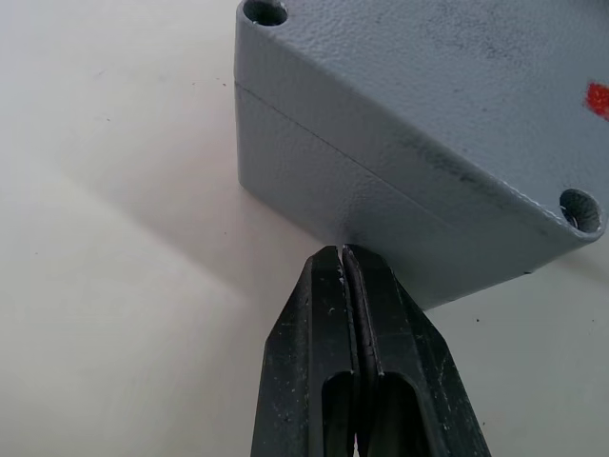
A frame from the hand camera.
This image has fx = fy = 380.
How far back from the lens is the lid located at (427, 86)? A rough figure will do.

6 centimetres.

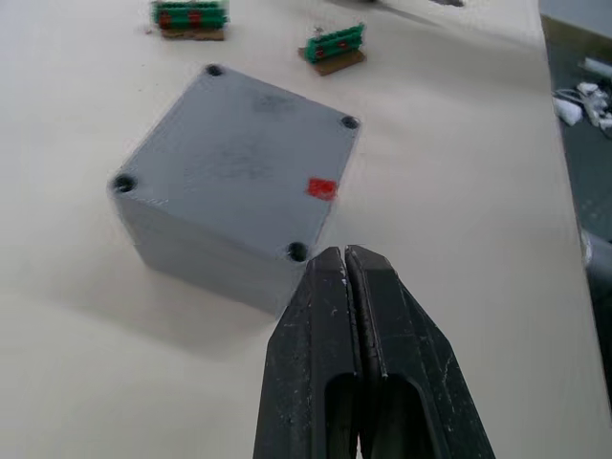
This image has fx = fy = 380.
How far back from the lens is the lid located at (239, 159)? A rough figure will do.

13 centimetres.

